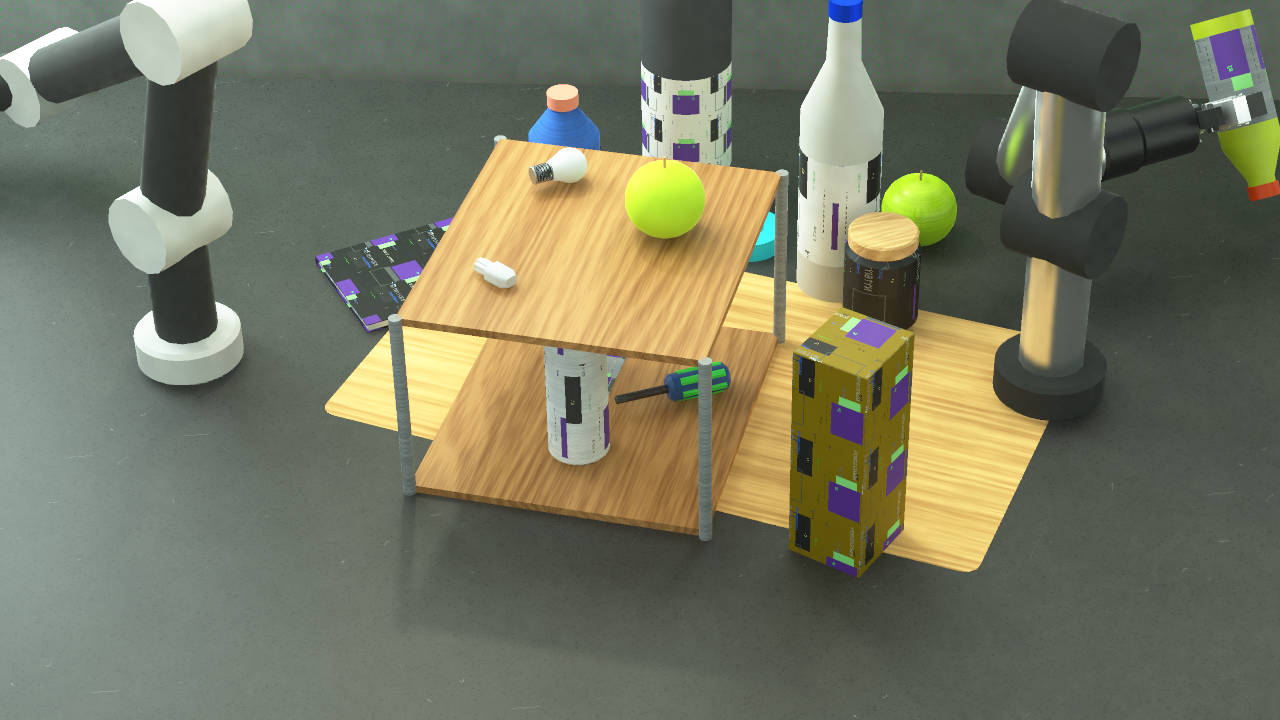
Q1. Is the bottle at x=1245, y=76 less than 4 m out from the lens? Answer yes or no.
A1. Yes

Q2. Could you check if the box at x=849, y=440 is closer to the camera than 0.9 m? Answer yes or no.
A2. No

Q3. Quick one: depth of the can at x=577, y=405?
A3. 2.18 m or so.

